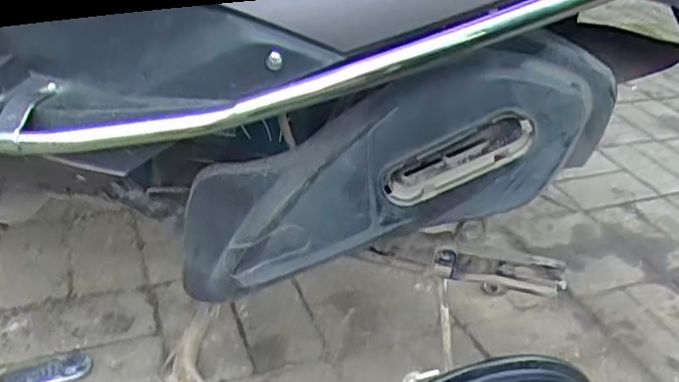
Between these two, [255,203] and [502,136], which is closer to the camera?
[502,136]

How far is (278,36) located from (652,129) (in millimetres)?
1590

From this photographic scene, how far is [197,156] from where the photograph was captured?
64.0cm

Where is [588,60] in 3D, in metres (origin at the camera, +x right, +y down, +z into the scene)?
(0.190, -0.100, 0.473)

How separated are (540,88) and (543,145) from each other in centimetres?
4.6

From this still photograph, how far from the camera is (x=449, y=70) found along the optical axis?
446 millimetres

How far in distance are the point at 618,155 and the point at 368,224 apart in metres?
1.146

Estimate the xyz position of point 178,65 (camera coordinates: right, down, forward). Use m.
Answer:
(-0.128, -0.100, 0.491)

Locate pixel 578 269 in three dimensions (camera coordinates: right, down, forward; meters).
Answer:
(0.407, 0.134, 1.054)

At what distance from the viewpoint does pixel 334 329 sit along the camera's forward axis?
2.817 ft

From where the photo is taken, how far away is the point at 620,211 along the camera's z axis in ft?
4.273

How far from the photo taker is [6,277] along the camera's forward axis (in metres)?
0.879

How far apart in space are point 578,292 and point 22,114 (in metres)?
0.847

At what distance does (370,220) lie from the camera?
1.765 ft

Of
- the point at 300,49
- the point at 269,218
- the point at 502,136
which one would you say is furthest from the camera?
the point at 269,218

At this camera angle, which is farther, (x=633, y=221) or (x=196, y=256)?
(x=633, y=221)

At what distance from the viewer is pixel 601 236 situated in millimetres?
1190

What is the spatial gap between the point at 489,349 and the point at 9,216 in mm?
664

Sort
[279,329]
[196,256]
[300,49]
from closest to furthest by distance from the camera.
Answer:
[300,49] < [196,256] < [279,329]

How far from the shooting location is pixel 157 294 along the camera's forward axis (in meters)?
0.890

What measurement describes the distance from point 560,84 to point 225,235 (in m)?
0.326

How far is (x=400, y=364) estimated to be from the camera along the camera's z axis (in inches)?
32.41
